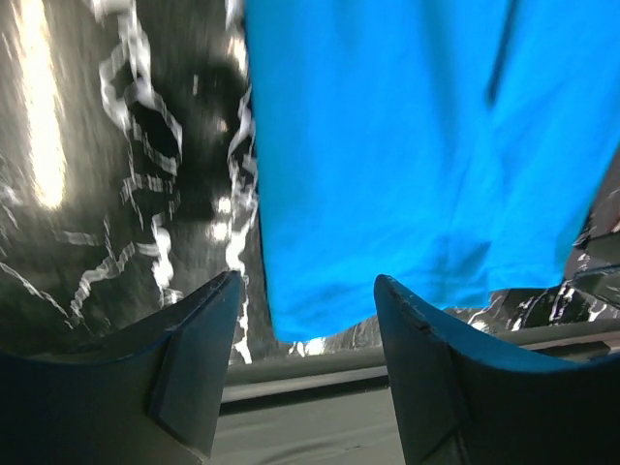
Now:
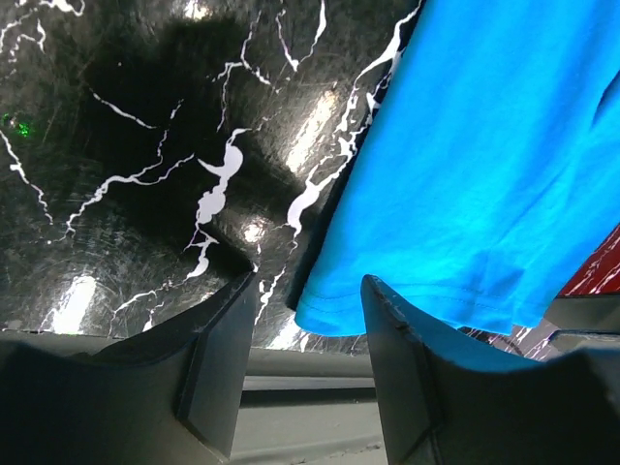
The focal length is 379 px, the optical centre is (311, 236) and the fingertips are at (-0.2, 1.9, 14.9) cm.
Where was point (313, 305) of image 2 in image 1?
[278, 320]
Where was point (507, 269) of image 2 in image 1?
[472, 245]
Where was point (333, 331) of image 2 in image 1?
[308, 338]
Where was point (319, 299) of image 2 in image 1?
[282, 316]
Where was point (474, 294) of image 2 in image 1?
[443, 276]
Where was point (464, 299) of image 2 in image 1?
[436, 282]
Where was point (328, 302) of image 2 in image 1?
[288, 315]
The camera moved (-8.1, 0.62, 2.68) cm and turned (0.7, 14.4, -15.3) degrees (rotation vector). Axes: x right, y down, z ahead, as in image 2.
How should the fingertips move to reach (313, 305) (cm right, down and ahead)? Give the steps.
Same point in image 1: (278, 320)
Lens distortion: small
Corrected for the turn = (278, 320) rotated by (-0.7, -14.4, 15.3) degrees = (155, 305)
Parallax in x = 155 - 313 = -158 px
Pixels from centre = 155 - 311 = -156 px
Depth = (focal length * move right - pixels from centre * move ahead) / parallax = (379 * (-8.1) - (-156) * 2.68) / (-158) = (-3069.9 - (-418.08)) / (-158) = -2651.82 / (-158) = 16.8 cm
Right of the camera = (x - centre x) * depth / focal length = (313 - 311) * 16.8 / 379 = 0.1 cm
Down from the camera = (y - centre y) * depth / focal length = (305 - 236) * 16.8 / 379 = 3.1 cm
Offset = (right, down, depth) - fingertips = (0.1, 3.1, 16.8) - (-0.2, 1.9, 14.9) = (0.3, 1.2, 1.9) cm
Between the fingers? no
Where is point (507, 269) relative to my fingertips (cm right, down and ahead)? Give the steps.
Same point in image 1: (472, 245)
Lens distortion: small
Corrected for the turn = (472, 245) rotated by (-0.7, -14.4, 15.3) degrees = (362, 276)
Parallax in x = 362 - 507 = -145 px
Pixels from centre = 362 - 311 = 51 px
Depth = (focal length * move right - pixels from centre * move ahead) / parallax = (379 * (-8.1) - 51 * 2.68) / (-145) = (-3069.9 - 136.68) / (-145) = -3206.58 / (-145) = 22.1 cm
Right of the camera = (x - centre x) * depth / focal length = (507 - 311) * 22.1 / 379 = 11.4 cm
Down from the camera = (y - centre y) * depth / focal length = (269 - 236) * 22.1 / 379 = 1.9 cm
Offset = (right, down, depth) - fingertips = (11.4, 1.9, 22.1) - (-0.2, 1.9, 14.9) = (11.6, 0.0, 7.2) cm
Between the fingers? no
